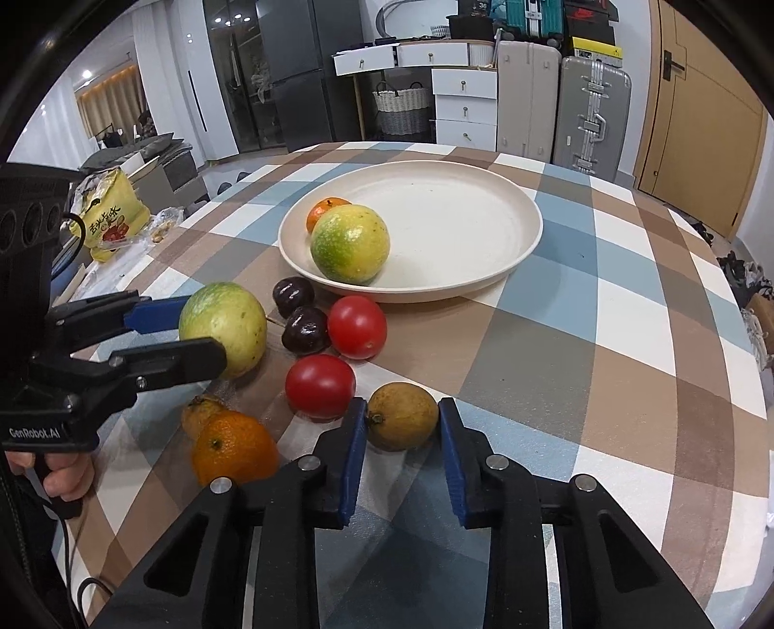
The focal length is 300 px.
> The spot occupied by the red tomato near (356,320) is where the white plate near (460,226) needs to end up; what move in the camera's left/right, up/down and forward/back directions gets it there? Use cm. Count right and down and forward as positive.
[-6.9, +8.1, -8.6]
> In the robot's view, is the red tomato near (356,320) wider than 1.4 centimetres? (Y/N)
Y
